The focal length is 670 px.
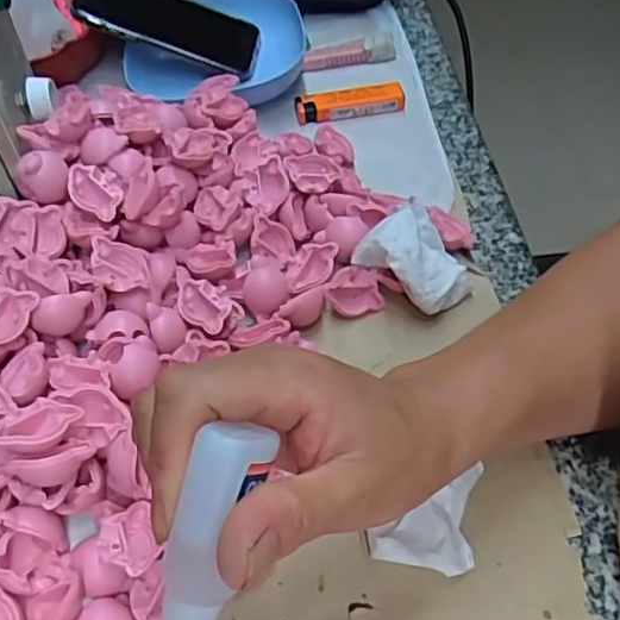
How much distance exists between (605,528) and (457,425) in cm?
12.0

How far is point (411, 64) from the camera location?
1.822 ft

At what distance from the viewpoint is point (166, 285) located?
39.3cm

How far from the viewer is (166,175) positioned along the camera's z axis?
422 mm

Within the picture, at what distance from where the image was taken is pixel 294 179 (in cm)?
43.2

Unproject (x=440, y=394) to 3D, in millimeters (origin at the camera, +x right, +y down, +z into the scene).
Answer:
(51, 33, 261)

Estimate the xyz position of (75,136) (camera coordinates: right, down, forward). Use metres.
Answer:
(-0.138, -0.102, 0.401)

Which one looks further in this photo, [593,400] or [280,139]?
[280,139]

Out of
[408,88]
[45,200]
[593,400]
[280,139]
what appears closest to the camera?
[593,400]

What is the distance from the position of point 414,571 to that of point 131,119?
31.2 centimetres

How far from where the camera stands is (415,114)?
51.8 cm

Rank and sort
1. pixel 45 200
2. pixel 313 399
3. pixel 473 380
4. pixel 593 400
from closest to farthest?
1. pixel 313 399
2. pixel 473 380
3. pixel 593 400
4. pixel 45 200

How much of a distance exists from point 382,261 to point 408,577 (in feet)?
0.57

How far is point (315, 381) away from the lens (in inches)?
8.13

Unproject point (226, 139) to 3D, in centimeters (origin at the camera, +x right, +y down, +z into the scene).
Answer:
(-5.3, -10.7, 43.1)

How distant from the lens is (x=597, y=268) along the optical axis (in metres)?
0.34

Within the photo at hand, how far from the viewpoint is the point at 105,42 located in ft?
1.71

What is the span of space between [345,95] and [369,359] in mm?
233

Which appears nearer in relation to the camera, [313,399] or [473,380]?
[313,399]

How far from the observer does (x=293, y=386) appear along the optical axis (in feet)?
0.66

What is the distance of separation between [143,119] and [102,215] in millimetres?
77

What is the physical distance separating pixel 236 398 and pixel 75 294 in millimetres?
181

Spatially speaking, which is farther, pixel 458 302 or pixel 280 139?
pixel 280 139
